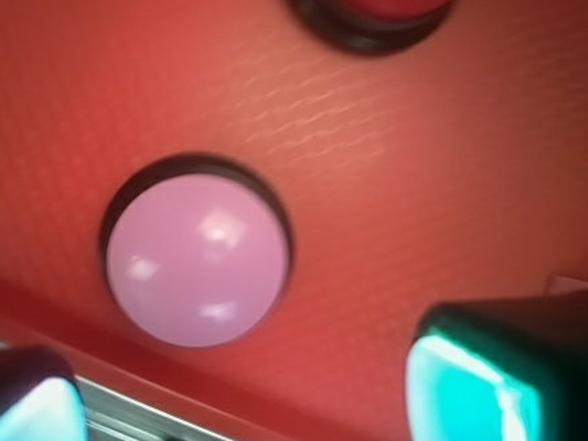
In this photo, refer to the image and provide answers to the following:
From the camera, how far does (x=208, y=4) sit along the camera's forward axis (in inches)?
7.43

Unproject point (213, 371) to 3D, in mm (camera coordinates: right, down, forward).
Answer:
(-38, 72, 206)

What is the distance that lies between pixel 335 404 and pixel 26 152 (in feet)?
0.613

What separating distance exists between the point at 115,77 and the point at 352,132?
10.9 centimetres

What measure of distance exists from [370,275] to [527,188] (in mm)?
93

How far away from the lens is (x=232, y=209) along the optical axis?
0.549ft

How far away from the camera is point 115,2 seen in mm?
180

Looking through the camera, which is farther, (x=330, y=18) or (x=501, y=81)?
(x=501, y=81)

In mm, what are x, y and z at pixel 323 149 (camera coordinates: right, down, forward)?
(14, -33, 206)

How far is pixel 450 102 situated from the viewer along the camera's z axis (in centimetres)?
21.7

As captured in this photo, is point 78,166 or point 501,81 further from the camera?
point 501,81

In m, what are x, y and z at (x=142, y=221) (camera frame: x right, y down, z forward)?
(-0.056, 0.001, 0.161)

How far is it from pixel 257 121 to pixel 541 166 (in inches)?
5.81

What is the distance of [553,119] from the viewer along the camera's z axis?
23.0 cm

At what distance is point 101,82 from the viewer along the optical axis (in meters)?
0.182

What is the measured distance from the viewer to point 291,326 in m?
0.211

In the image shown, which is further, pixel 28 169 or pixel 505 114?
pixel 505 114

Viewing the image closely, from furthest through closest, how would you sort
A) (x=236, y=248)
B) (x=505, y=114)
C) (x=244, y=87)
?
(x=505, y=114) > (x=244, y=87) > (x=236, y=248)

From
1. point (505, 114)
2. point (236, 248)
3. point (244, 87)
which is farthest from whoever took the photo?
point (505, 114)

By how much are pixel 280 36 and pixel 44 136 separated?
113 mm

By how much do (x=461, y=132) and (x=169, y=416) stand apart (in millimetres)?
191

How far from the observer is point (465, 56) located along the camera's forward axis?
21.7cm

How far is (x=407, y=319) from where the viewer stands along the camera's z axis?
22.4 centimetres
